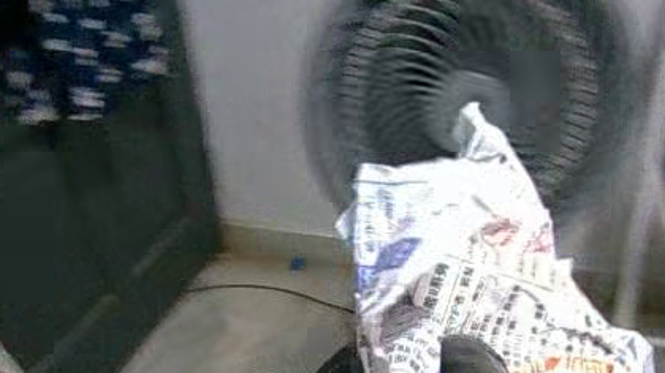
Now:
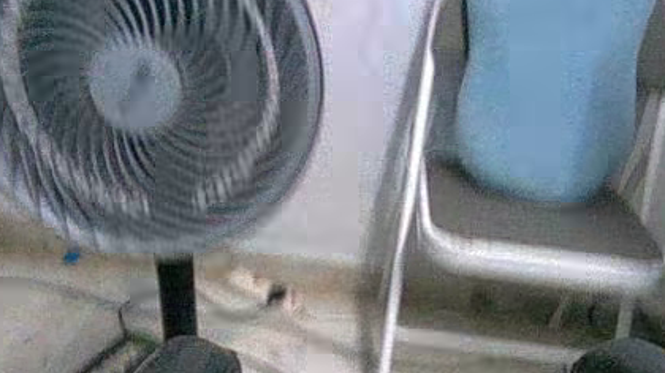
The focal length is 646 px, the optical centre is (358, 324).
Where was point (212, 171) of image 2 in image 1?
hidden
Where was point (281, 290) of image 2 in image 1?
hidden
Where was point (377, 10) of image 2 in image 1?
hidden
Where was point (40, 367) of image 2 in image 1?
[281, 364]
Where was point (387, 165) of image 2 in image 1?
hidden
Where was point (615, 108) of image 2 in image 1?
out of view
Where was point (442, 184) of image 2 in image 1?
out of view
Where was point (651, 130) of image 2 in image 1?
out of view
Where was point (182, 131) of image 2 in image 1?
hidden
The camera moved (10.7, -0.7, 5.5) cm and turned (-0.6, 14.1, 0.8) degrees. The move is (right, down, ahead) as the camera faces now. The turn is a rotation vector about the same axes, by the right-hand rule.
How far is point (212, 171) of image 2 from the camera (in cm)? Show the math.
Match in image 1: hidden, so can't triangulate
Estimated depth ≈ 49.1 cm
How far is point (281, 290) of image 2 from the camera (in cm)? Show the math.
Match in image 1: hidden, so can't triangulate
Estimated depth ≈ 136.9 cm
